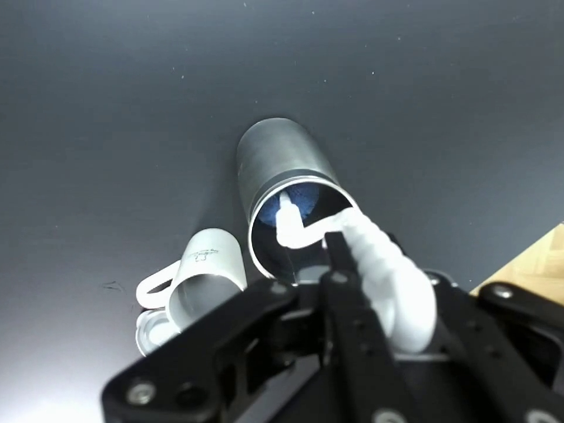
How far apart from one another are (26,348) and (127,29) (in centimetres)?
44.0

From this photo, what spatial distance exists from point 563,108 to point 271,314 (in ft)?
1.92

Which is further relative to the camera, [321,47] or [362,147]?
[362,147]

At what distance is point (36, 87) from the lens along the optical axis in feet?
1.54

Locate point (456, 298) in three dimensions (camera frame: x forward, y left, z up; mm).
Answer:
(118, -48, -24)

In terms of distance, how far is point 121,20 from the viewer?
0.46 metres

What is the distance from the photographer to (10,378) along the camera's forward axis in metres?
0.60

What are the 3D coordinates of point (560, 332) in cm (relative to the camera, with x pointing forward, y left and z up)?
(10.3, -6.7, -2.9)

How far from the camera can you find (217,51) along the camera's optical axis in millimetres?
476

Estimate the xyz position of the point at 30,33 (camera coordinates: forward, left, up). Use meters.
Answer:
(0.450, 0.261, 0.185)

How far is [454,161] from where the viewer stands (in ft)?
1.83

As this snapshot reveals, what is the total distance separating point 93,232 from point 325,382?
51.0 cm

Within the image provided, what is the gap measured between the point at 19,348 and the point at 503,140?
2.292 feet

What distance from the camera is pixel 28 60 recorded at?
459mm

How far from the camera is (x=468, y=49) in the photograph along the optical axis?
19.91 inches

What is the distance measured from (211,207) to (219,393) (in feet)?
1.52

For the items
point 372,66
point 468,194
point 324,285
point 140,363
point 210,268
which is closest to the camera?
point 140,363

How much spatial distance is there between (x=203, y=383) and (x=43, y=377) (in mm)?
642

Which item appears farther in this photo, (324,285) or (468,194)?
(468,194)

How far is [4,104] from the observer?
47.2 cm

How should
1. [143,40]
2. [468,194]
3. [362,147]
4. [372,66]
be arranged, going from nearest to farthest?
[143,40] → [372,66] → [362,147] → [468,194]

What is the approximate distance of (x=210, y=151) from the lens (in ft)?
1.70
